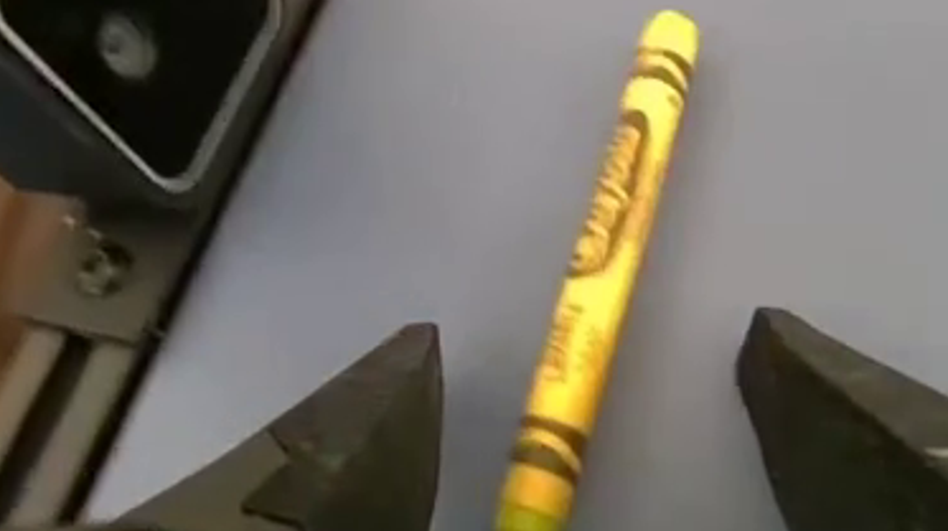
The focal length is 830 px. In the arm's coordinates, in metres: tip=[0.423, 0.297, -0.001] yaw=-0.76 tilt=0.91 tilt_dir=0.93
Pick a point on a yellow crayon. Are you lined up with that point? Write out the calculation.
Yellow crayon: at (583, 295)
Going straight down, the gripper lands at: (597, 369)
Offset right in the picture ~ -0.001 m
Offset up in the picture ~ 0.006 m
Picture right, in the arm's axes = (cos(yaw), sin(yaw)) = (cos(-0.76), sin(-0.76)) = (0.725, -0.689)
Picture up, in the arm's axes = (-sin(yaw), cos(yaw)) = (0.689, 0.725)
Move = offset right * picture right + offset up * picture up = -0.001 * (0.725, -0.689) + 0.006 * (0.689, 0.725) = (0.003, 0.005) m
New position = tip + move = (0.423, 0.297) + (0.003, 0.005) = (0.426, 0.302) m
Length of the move = sqrt(0.003**2 + 0.005**2) = 0.006 m
Lined up (within 0.02 m)? 0.006 < 0.02, so yes
